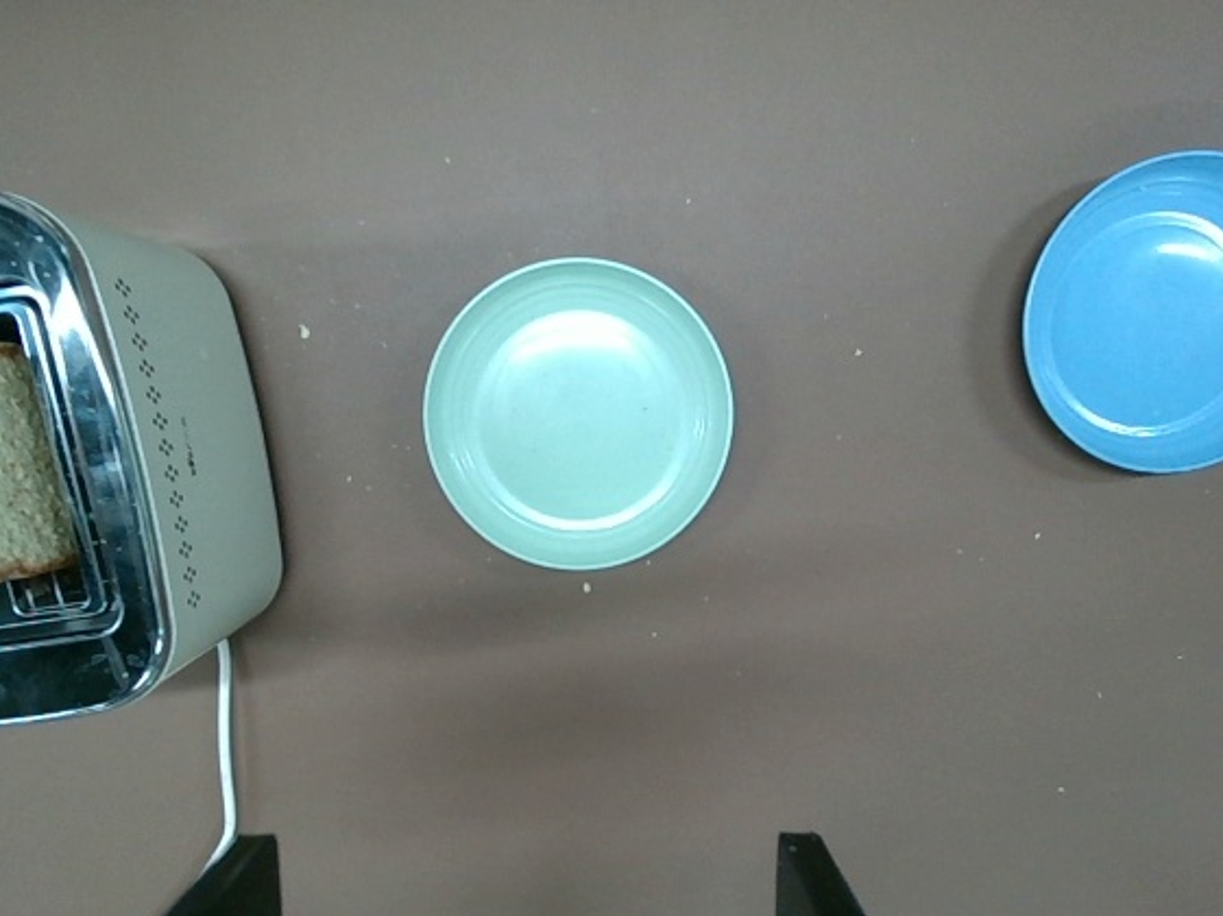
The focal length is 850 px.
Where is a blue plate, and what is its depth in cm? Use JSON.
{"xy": [1152, 293], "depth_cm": 53.7}
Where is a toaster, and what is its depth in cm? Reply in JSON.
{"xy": [125, 328], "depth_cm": 40.4}
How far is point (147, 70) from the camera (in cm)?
52.8
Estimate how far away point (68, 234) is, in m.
0.382
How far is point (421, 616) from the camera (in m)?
0.591
